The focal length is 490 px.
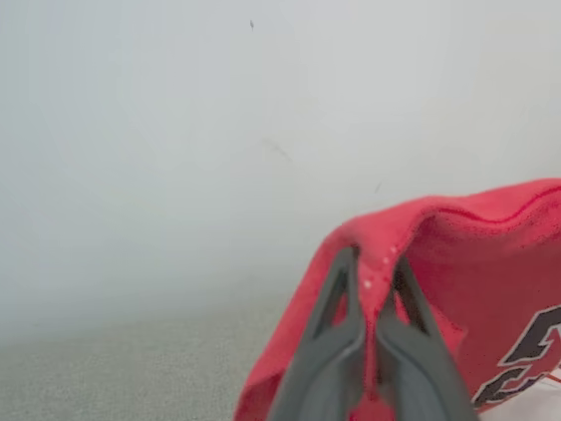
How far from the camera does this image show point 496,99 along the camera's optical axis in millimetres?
722

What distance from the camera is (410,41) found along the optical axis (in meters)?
0.645

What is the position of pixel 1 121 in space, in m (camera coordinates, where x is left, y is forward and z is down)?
(0.308, 0.588, -0.100)

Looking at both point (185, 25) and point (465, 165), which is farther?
point (465, 165)

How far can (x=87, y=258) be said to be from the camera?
69.6cm

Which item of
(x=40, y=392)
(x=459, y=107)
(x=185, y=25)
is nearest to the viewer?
(x=40, y=392)

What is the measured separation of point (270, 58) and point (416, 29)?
0.664ft

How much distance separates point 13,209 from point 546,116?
2.565ft

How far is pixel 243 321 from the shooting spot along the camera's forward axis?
0.479m

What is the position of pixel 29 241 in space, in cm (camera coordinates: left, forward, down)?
(31.3, 66.7, 3.9)

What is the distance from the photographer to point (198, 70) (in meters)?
0.604

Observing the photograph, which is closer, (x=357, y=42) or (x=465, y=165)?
(x=357, y=42)

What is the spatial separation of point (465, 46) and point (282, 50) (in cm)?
26.8

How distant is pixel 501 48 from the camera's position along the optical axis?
0.683m

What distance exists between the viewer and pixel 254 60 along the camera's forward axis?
2.008ft

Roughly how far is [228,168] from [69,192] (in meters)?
0.193

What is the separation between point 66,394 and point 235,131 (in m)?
0.359

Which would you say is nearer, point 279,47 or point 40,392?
point 40,392

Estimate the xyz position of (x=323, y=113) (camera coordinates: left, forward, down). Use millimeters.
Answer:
(-56, 667, -131)

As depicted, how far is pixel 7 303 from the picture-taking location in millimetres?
704

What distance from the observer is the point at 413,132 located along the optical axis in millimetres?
715

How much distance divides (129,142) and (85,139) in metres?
0.048

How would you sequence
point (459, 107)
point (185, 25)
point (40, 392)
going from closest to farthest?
point (40, 392), point (185, 25), point (459, 107)
